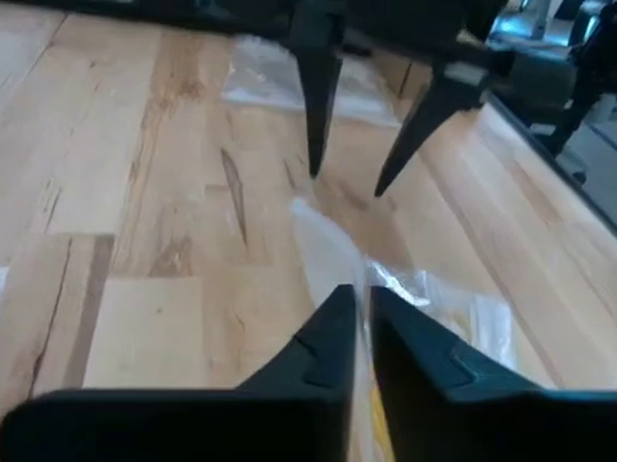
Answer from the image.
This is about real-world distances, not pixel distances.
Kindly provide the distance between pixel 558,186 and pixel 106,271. About 36.6cm.
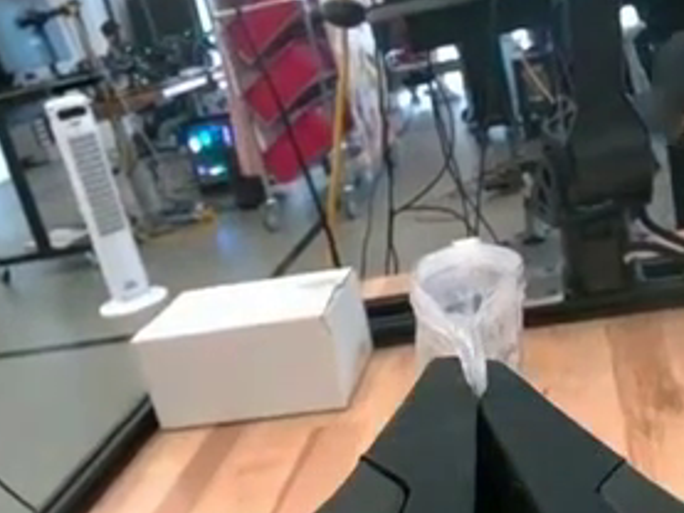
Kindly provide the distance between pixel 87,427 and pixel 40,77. About 204.1cm.
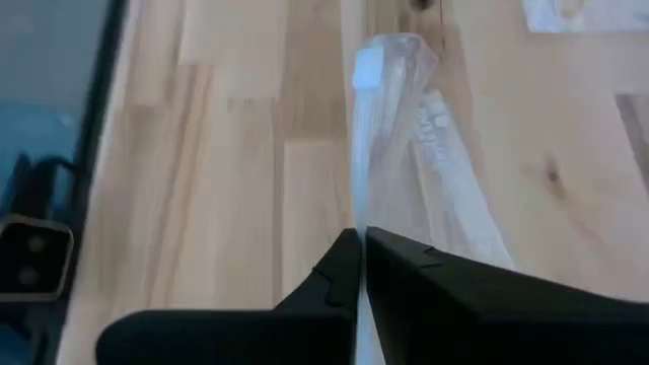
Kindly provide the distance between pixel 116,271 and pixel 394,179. About 19.0cm.
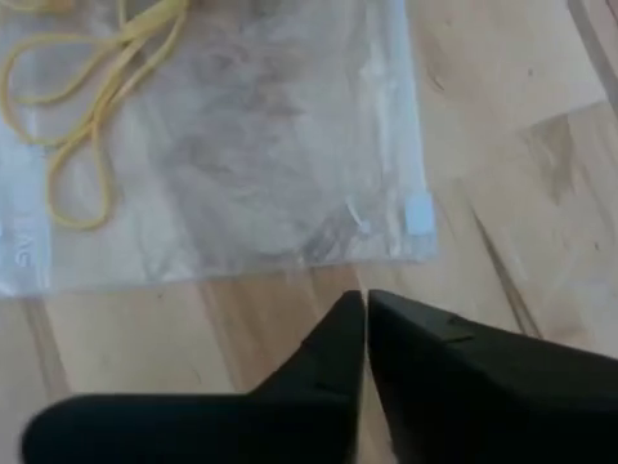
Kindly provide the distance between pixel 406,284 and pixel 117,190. About 10.7cm.
